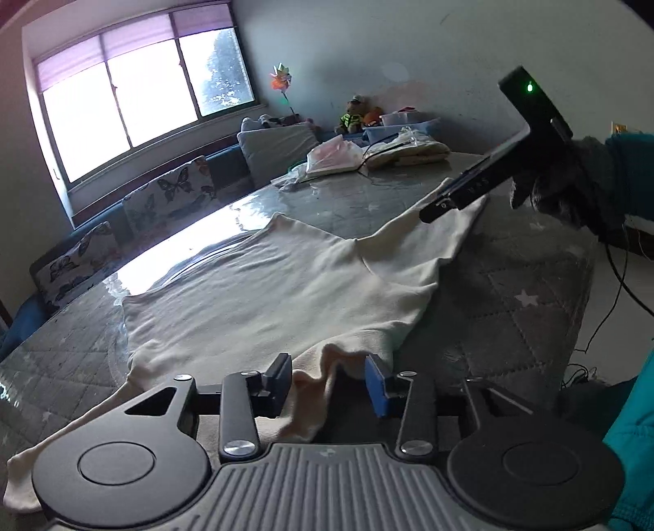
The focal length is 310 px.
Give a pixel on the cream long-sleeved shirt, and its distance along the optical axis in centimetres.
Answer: (286, 286), 31.9cm
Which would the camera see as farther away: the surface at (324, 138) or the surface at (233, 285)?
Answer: The surface at (324, 138).
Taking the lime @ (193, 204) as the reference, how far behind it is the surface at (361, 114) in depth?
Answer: Not in view.
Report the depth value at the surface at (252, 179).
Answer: 199.6cm.
